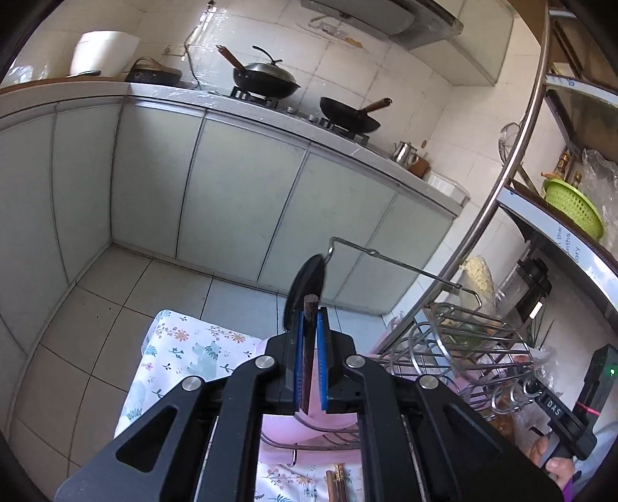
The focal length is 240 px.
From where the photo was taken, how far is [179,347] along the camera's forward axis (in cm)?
26.2

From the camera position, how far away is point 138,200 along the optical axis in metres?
0.781

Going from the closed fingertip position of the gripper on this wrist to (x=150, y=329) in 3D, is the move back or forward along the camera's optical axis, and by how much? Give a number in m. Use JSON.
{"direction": "forward", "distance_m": 0.165}

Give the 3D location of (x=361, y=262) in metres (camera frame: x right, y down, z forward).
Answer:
(0.237, 0.033, 1.075)

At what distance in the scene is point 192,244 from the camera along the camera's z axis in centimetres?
92.9

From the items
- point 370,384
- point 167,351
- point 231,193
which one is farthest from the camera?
point 231,193

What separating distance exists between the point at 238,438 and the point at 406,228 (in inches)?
41.90

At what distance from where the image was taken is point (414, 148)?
1.087m

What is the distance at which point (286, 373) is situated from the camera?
78mm

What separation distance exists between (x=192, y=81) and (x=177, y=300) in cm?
118.1

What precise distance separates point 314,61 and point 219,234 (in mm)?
1068

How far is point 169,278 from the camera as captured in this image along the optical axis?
3.072 ft

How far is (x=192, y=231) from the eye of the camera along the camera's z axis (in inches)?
35.25

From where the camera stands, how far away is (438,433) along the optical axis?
0.045 meters

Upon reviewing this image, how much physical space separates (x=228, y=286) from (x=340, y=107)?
3.135 feet

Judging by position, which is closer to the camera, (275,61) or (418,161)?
(275,61)

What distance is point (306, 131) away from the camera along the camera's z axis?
0.737 metres

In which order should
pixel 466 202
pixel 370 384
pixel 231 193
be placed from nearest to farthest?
pixel 370 384 → pixel 231 193 → pixel 466 202

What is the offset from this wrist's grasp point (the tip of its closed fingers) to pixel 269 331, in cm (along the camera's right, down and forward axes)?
(-17.3, 29.1, 83.1)

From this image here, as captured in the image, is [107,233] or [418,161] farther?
[418,161]

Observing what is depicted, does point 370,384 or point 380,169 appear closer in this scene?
point 370,384

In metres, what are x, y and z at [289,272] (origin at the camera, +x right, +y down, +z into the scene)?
(-0.094, 0.081, 1.067)

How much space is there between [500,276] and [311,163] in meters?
0.843

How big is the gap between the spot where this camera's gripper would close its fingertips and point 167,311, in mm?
280

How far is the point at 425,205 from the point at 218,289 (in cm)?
100.4

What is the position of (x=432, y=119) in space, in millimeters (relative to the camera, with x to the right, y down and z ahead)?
(795, -885, 1219)

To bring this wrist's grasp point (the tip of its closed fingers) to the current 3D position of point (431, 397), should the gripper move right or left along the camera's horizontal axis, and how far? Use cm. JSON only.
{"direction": "right", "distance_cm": 3.9}
